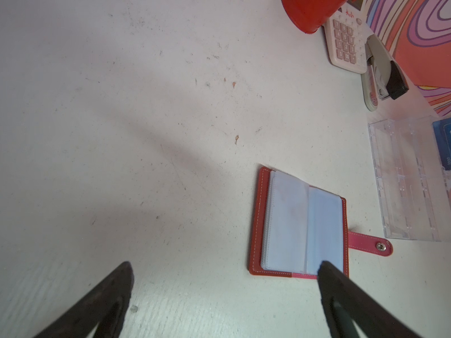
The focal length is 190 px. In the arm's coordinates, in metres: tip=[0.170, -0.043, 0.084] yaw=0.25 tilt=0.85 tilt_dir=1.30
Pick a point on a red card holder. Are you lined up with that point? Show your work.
Red card holder: at (365, 243)
Spot straight below the gripper: (177, 251)
Gap right in the image ~ 0.255 m
Gap up in the image ~ -0.008 m, ignoring height (the point only appears above the landing spot because of the viewpoint)
Image right, in the arm's axes = (cos(yaw), sin(yaw)) = (cos(0.25), sin(0.25)) = (0.969, 0.247)
Image up, in the arm's axes = (-sin(yaw), cos(yaw)) = (-0.247, 0.969)
Move = gap right * image right + gap up * image up = 0.255 * (0.969, 0.247) + (-0.008) * (-0.247, 0.969) = (0.249, 0.055) m
Target = tip + move = (0.170, -0.043) + (0.249, 0.055) = (0.419, 0.012) m
Distance to move = sqrt(0.249**2 + 0.055**2) = 0.255 m
Lined up (within 0.02 m)? 0.255 >= 0.02, so no
